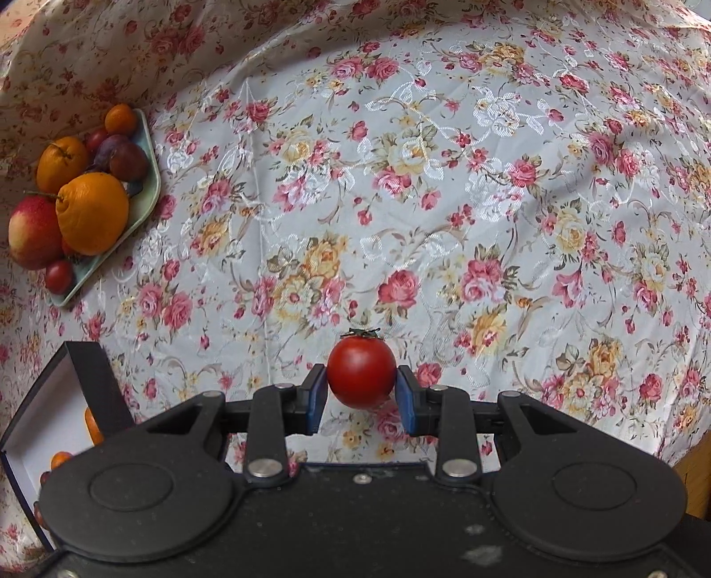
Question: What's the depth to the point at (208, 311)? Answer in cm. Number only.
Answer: 20.6

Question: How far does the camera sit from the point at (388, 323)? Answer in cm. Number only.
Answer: 19.2

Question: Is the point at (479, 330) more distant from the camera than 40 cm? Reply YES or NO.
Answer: NO.

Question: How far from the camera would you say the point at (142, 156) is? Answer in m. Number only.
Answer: 0.212

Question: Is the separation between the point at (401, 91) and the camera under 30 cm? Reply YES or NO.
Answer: YES.

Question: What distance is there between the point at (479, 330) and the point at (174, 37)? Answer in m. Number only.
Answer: 0.330

